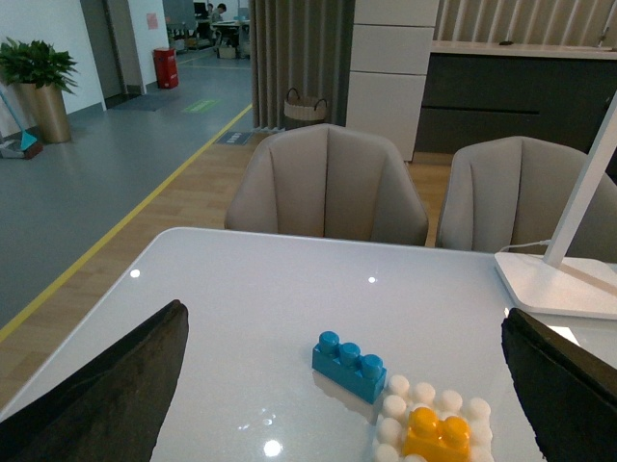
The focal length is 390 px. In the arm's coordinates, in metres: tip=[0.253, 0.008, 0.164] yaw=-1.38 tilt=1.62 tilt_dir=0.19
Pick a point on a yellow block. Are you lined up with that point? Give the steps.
Yellow block: pixel (437, 434)
Spot straight below the gripper: below the image
Gap right in the image ~ 0.133 m
Gap up in the image ~ 0.174 m
Image right, in the arm's axes = (cos(yaw), sin(yaw)) = (cos(-1.38), sin(-1.38)) = (0.190, -0.982)
Image up, in the arm's axes = (-sin(yaw), cos(yaw)) = (0.982, 0.190)
Move = gap right * image right + gap up * image up = 0.133 * (0.190, -0.982) + 0.174 * (0.982, 0.190) = (0.196, -0.098) m
Goal = tip + move = (0.253, 0.008) + (0.196, -0.098) = (0.449, -0.090) m
Length of the move = sqrt(0.196**2 + (-0.098)**2) = 0.219 m
Lined up (within 0.02 m)? 0.219 >= 0.02, so no
